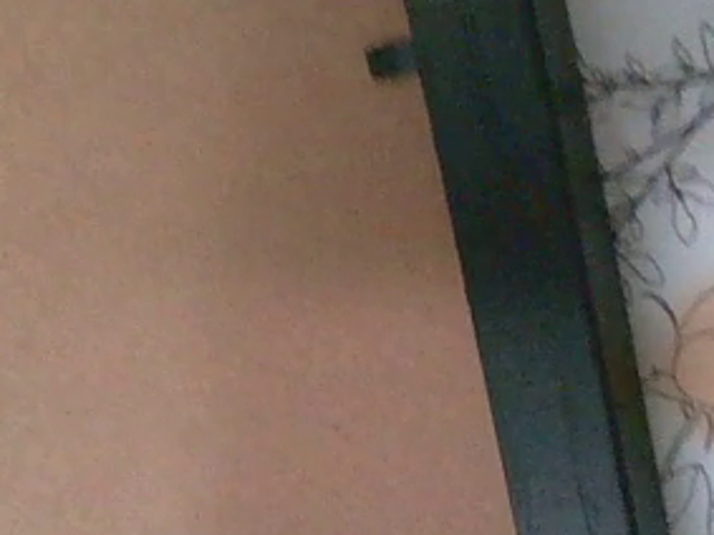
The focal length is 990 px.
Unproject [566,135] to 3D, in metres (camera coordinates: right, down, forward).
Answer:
(0.025, -0.016, 0.118)

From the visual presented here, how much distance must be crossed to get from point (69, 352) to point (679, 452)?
10.2 cm

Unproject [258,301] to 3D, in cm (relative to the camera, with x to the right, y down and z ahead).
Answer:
(-1.5, 0.5, 14.9)

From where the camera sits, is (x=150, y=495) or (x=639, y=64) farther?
(x=150, y=495)

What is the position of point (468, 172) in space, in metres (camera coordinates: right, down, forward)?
(0.014, -0.012, 0.123)

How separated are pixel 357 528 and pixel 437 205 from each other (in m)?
0.05

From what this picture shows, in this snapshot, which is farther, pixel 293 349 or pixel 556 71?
pixel 293 349

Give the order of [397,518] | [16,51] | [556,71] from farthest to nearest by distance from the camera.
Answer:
[16,51], [397,518], [556,71]

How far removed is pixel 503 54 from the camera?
0.389ft

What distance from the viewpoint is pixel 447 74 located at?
12.2 cm

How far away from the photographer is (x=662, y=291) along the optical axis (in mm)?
122

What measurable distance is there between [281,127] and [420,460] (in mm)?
52

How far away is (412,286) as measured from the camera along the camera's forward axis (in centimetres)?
13.6

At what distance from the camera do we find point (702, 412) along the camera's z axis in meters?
0.12

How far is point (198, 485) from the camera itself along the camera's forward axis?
16.1 centimetres

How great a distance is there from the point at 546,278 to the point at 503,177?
0.044 feet

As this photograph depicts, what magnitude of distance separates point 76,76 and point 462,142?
69 mm

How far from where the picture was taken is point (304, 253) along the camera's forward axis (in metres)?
0.14

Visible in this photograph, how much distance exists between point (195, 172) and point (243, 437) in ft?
0.14

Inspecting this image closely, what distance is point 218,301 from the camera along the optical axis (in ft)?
0.50

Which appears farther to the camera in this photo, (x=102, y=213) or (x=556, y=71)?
(x=102, y=213)

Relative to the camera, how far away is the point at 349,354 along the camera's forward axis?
14.3 cm

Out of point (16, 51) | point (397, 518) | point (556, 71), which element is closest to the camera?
point (556, 71)
